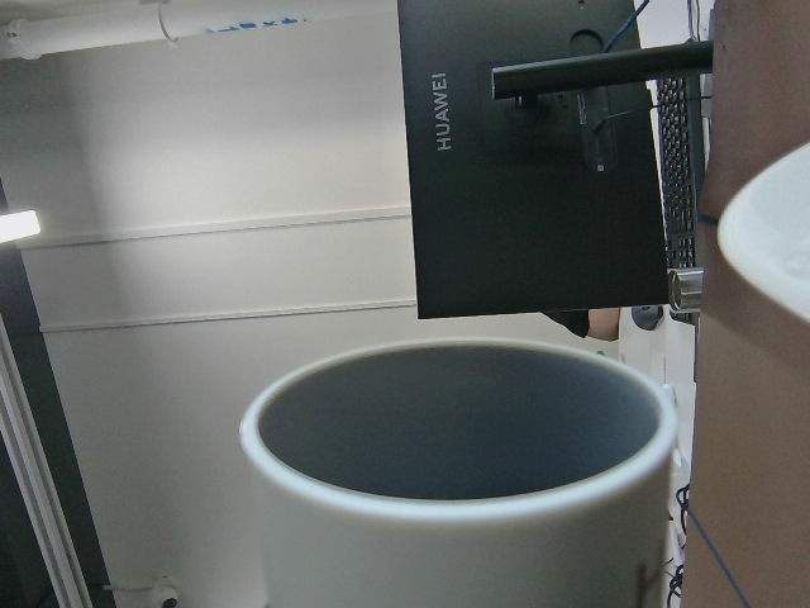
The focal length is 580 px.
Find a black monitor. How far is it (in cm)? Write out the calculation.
Position in the image: (535, 196)
Opposite edges: (409, 160), (652, 144)
Size in pixels = √((652 − 409)² + (160 − 144)²) = 244 px
Actual size ≈ 30.9 cm
Depth = focal length × actual size / size in pixels = 580 × 30.9 / 244 = 73.5 cm
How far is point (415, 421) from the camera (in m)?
0.152
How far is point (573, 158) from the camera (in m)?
0.744
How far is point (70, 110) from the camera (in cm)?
261.1
